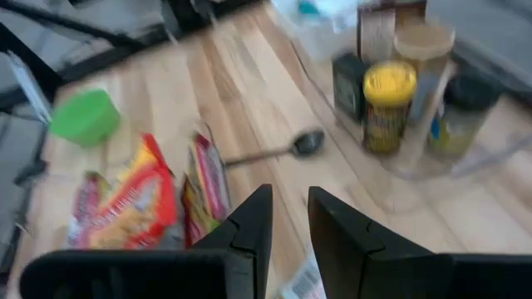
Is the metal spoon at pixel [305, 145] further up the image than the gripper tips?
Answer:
Yes.
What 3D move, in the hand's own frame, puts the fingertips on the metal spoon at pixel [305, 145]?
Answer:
1.7 inches to the right, 2.6 inches down and 9.9 inches forward.
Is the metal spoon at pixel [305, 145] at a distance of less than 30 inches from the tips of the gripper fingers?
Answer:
Yes.
